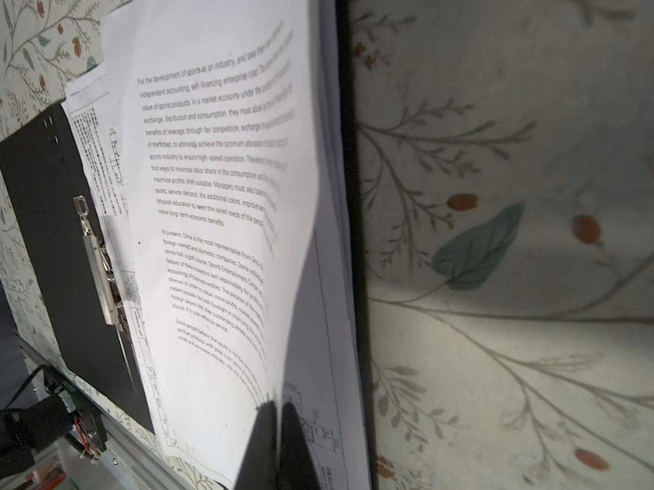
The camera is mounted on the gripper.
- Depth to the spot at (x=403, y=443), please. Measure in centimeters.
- about 14.5 cm
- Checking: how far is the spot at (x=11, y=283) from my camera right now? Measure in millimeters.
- about 463 mm
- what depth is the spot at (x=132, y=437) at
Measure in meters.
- about 0.332 m
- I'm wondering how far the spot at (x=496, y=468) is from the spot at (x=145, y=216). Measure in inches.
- about 8.7 in
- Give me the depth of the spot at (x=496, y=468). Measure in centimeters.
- about 12.7 cm
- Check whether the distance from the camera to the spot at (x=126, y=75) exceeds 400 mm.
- no
